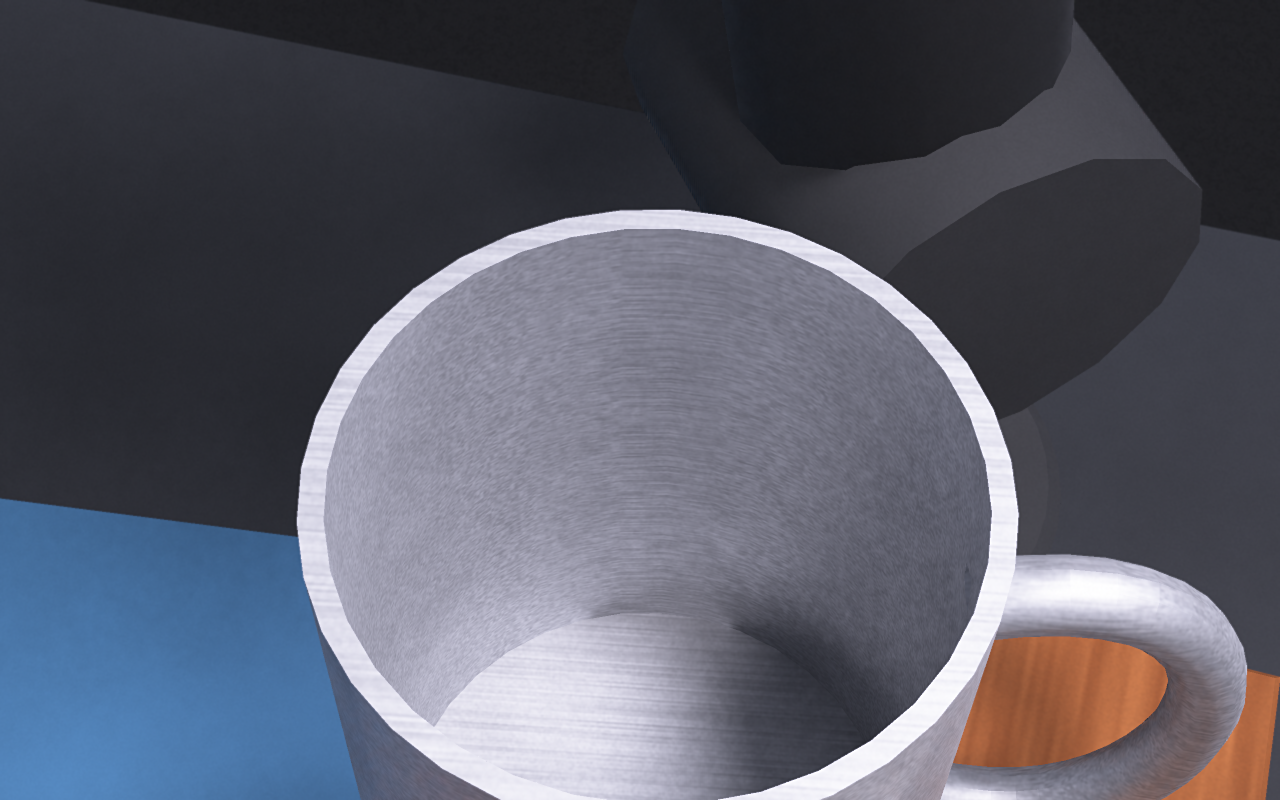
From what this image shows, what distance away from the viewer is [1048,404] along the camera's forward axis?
2.036 feet

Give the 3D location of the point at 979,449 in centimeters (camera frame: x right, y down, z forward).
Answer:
(4.0, 0.6, 24.3)

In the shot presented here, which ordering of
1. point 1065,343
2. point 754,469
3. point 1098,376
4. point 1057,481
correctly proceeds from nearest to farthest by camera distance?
point 754,469
point 1065,343
point 1057,481
point 1098,376

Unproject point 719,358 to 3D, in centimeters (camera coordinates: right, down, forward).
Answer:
(1.1, -0.6, 28.2)

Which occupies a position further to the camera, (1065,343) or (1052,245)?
(1065,343)

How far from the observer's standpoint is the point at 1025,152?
39.6 centimetres

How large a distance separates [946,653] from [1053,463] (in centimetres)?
30.8

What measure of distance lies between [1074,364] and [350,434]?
0.250m

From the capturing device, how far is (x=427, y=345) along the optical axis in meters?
0.259

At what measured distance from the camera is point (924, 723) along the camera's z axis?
22.3cm

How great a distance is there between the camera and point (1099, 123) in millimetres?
405

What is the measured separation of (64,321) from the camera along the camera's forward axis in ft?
2.077

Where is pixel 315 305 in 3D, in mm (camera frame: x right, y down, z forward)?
(-99, -29, 638)

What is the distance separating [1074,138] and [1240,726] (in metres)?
0.119

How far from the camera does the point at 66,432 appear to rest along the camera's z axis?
611 millimetres

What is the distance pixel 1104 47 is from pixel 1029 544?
128.7cm

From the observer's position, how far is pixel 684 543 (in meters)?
0.325

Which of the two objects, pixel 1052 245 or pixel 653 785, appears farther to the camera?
pixel 1052 245

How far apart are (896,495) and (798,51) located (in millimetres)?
129

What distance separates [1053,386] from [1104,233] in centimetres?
5.5

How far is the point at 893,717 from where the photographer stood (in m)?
0.313

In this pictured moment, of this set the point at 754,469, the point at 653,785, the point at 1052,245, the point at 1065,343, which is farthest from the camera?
the point at 1065,343

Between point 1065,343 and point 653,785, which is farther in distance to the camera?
point 1065,343
